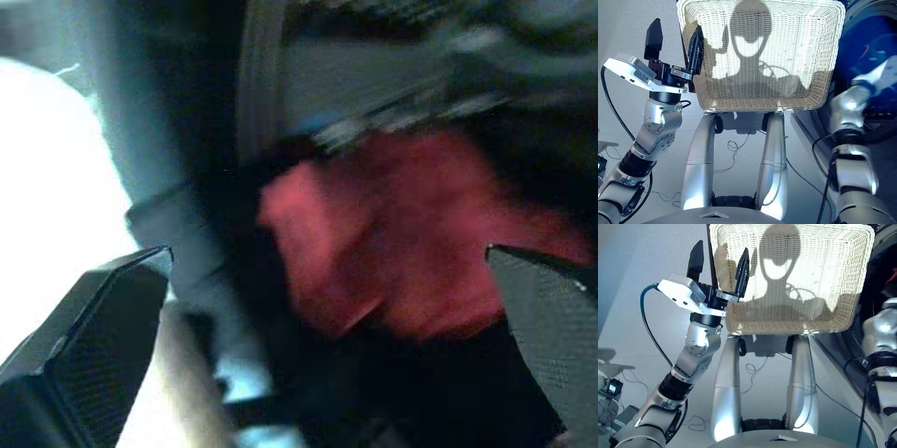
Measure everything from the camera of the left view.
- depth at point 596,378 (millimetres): 62
